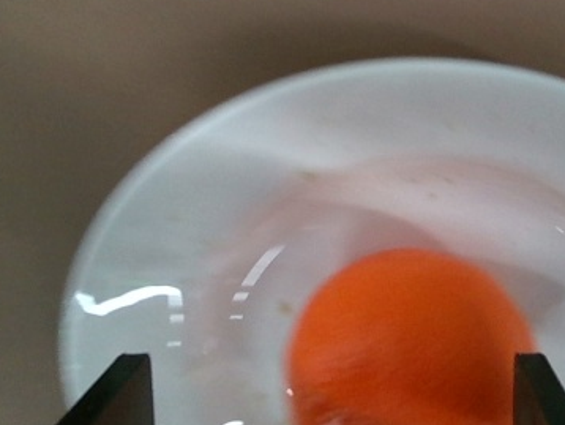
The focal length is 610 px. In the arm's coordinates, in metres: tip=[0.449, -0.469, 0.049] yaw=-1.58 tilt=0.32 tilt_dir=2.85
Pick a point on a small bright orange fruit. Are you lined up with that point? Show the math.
Small bright orange fruit: at (409, 397)
Going straight down, the gripper lands at: (334, 366)
Error right in the image: about 0.020 m
Error up in the image: about -0.003 m
Image right, in the arm's axes = (cos(yaw), sin(yaw)) = (cos(-1.58), sin(-1.58)) = (-0.009, -1.000)
Image up, in the arm's axes = (-sin(yaw), cos(yaw)) = (1.000, -0.009)
Move = error right * image right + error up * image up = 0.020 * (-0.009, -1.000) + (-0.003) * (1.000, -0.009) = (-0.003, -0.020) m
Goal = tip + move = (0.449, -0.469) + (-0.003, -0.020) = (0.446, -0.489) m
Distance to move = sqrt((-0.003)^2 + (-0.020)^2) = 0.02022 m
Lined up (within 0.02 m)? 0.02022 >= 0.02, so no
